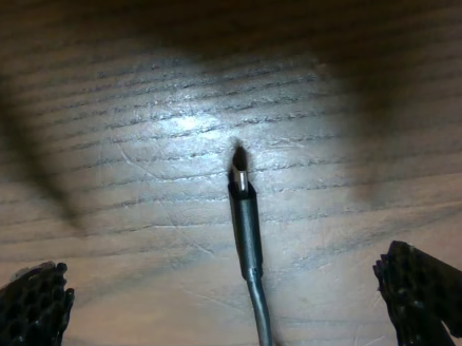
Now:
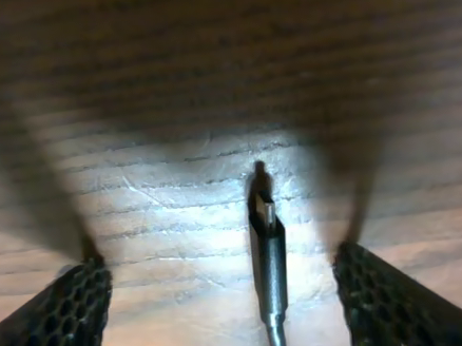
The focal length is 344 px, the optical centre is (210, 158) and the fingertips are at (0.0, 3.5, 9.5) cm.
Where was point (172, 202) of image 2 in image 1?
[163, 173]
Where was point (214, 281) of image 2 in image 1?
[204, 247]
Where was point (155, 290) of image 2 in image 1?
[153, 257]
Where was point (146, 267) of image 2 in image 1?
[144, 234]
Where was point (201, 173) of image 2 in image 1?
[186, 148]
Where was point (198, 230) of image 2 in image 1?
[187, 199]
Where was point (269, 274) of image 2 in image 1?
[244, 233]
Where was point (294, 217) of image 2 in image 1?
[268, 187]
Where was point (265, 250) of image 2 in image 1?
[239, 211]
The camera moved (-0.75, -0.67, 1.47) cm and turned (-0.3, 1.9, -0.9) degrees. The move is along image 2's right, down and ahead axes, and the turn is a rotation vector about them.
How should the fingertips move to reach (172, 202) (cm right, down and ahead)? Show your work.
Same point in image 1: (163, 173)
Lens distortion: small
Corrected for the turn = (163, 173) rotated by (0.3, -1.9, 0.9) degrees = (151, 170)
Shift in y = 170 - 202 = -32 px
Pixels from centre = 170 - 158 = 12 px
Depth = (focal length · move down - pixels from centre · move ahead) / shift = (344 · (-0.67) - 12 · 1.47) / (-32) = (-230.48 - 17.64) / (-32) = -248.12 / (-32) = 7.8 cm
Right of the camera = (x - centre x) · depth / focal length = (172 - 210) · 7.8 / 344 = -0.9 cm
Down from the camera = (y - centre y) · depth / focal length = (202 - 158) · 7.8 / 344 = 1.0 cm
Offset = (right, down, depth) - fingertips = (-0.9, 1.0, 7.8) - (0.0, 3.5, 9.5) = (-0.9, -2.5, -1.7) cm
Between the fingers? no
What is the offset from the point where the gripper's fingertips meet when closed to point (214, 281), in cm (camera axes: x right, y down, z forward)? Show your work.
Same point in image 1: (204, 247)
Lens distortion: small
Corrected for the turn = (204, 247) rotated by (0.3, -1.9, 0.9) degrees = (191, 245)
Shift in y = 245 - 281 = -36 px
Pixels from centre = 245 - 158 = 87 px
Depth = (focal length · move down - pixels from centre · move ahead) / shift = (344 · (-0.67) - 87 · 1.47) / (-36) = (-230.48 - 127.89) / (-36) = -358.37 / (-36) = 10.0 cm
Right of the camera = (x - centre x) · depth / focal length = (214 - 210) · 10.0 / 344 = 0.1 cm
Down from the camera = (y - centre y) · depth / focal length = (281 - 158) · 10.0 / 344 = 3.6 cm
Offset = (right, down, depth) - fingertips = (0.1, 3.6, 10.0) - (0.0, 3.5, 9.5) = (0.1, 0.1, 0.5) cm
Between the fingers? yes
